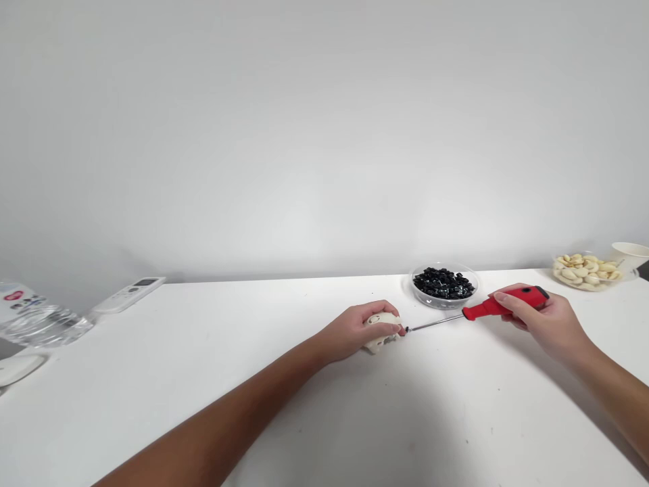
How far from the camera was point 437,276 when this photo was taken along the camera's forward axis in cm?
40.2

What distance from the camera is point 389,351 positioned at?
0.32 m

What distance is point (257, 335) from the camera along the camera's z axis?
0.43m

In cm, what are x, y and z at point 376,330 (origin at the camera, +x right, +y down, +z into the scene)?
(7.0, 15.6, 27.9)

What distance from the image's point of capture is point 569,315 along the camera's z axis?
0.20m

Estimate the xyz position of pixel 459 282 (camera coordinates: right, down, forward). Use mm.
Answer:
(268, 105, 377)

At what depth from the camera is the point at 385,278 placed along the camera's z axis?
48.3 cm

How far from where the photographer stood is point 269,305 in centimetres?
49.1

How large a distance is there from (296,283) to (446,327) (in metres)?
0.35

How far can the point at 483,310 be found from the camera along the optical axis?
258 mm

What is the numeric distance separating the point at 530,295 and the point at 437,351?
0.600 feet

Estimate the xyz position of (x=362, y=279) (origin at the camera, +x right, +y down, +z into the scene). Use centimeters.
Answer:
(8.9, 11.3, 49.9)

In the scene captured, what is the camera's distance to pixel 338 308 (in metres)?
0.44

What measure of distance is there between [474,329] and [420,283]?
0.14 m

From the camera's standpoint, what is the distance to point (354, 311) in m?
0.34
